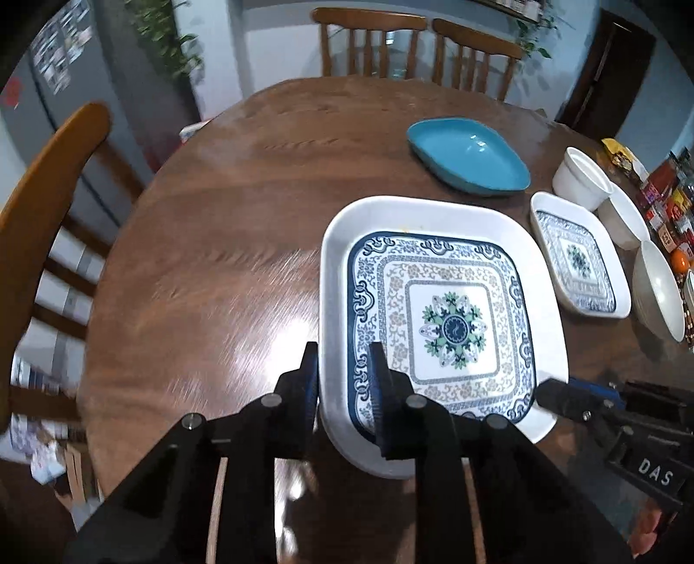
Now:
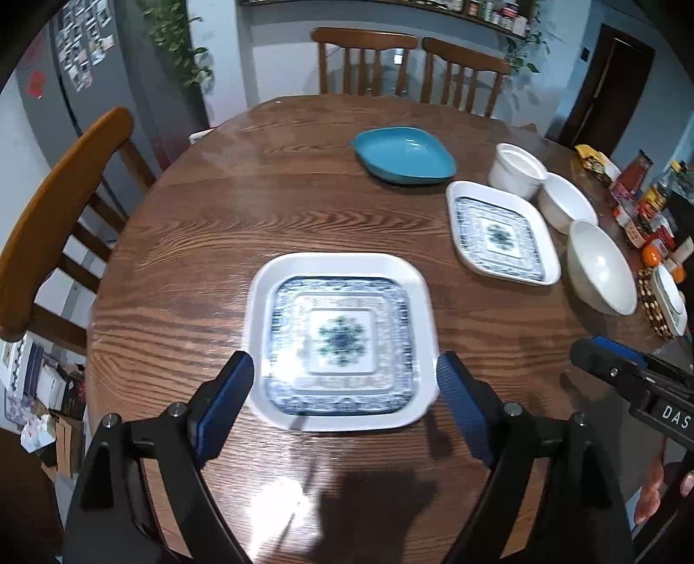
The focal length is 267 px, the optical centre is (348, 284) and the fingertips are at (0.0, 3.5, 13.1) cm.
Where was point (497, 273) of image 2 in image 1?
[584, 308]
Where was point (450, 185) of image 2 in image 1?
[530, 198]
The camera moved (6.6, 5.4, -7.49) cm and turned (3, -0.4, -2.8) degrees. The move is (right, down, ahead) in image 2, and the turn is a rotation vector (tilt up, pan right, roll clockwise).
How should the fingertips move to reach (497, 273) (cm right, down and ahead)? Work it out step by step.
In image 1: (584, 308)
Lens distortion: too large to triangulate
Depth by eye ≈ 24.4 cm
Right of the camera ≈ 15.4 cm
Down from the camera ≈ -1.2 cm
Offset = (right, down, depth) − fingertips = (15.4, -1.2, 24.4) − (0.0, 3.5, 13.1) = (15.4, -4.7, 11.3) cm
Would the fingertips close on that exact spot? no
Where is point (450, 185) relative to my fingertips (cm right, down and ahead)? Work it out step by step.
In image 1: (530, 198)
Lens distortion: too large to triangulate
Depth by eye ≈ 29.4 cm
Right of the camera ≈ 12.4 cm
Down from the camera ≈ -12.1 cm
Offset = (right, down, depth) − fingertips = (12.4, -12.1, 29.4) − (0.0, 3.5, 13.1) = (12.4, -15.6, 16.3) cm
Would the fingertips close on that exact spot? no
